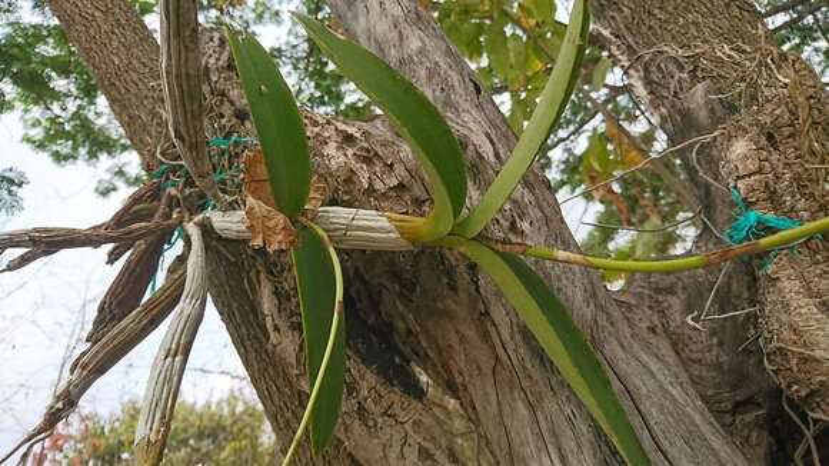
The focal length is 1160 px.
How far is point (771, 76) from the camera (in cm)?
103.4
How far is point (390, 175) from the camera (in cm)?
85.5
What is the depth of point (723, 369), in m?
1.032
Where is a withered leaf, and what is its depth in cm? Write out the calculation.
Pixel: (257, 179)
Endpoints: (250, 152), (267, 206)
Apparent size = sqrt((267 - 250)**2 + (206 - 152)**2) = 57 px
Physical size ~ 3.8 cm
Depth = focal length * physical size / apparent size = 1160 * 3.8 / 57 = 77.3 cm
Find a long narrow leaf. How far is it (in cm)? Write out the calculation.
Pixel: (320, 333)
Endpoints: (315, 225), (320, 450)
Apparent size = sqrt((320 - 315)**2 + (450 - 225)**2) = 225 px
Physical size ~ 14.5 cm
Depth = focal length * physical size / apparent size = 1160 * 14.5 / 225 = 74.8 cm
